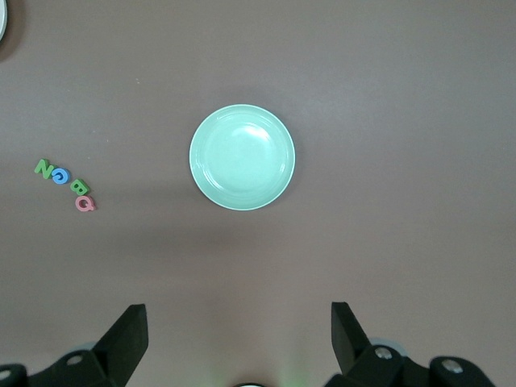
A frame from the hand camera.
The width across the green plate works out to 7.8 inches.
